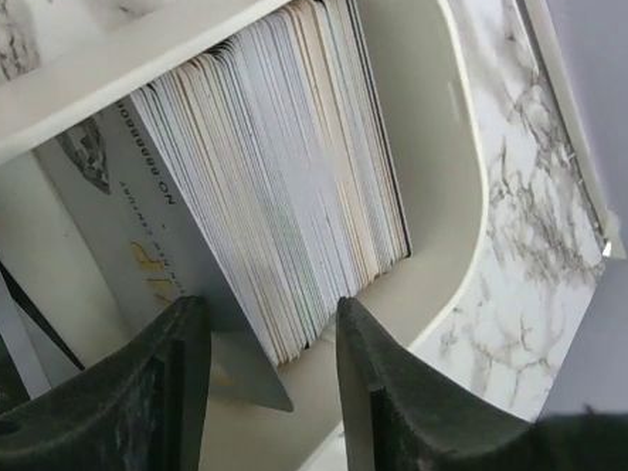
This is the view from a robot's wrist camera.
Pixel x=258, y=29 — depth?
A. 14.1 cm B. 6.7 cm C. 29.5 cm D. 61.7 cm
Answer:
A
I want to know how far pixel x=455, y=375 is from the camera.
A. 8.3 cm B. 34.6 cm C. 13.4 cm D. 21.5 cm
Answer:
B
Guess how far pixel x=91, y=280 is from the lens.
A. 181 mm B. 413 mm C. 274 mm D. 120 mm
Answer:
A
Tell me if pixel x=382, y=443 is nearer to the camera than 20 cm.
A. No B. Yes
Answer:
B
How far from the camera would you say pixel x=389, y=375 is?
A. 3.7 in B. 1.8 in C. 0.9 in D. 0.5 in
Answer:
A
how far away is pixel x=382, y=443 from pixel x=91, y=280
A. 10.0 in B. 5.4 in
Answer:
B
